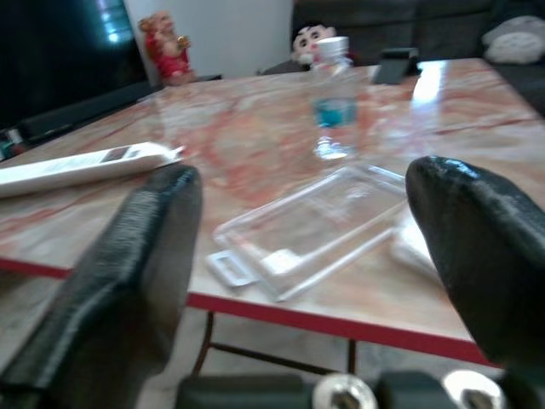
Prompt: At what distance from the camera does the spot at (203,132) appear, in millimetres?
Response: 605 millimetres

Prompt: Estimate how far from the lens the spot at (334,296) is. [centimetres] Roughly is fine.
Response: 23 centimetres

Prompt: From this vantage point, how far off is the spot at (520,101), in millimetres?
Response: 515 millimetres

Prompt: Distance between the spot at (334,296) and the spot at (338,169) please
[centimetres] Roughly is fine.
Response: 19 centimetres

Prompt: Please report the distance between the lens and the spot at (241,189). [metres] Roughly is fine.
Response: 0.39 metres

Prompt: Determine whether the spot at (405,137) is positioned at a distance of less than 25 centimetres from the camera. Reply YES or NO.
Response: NO

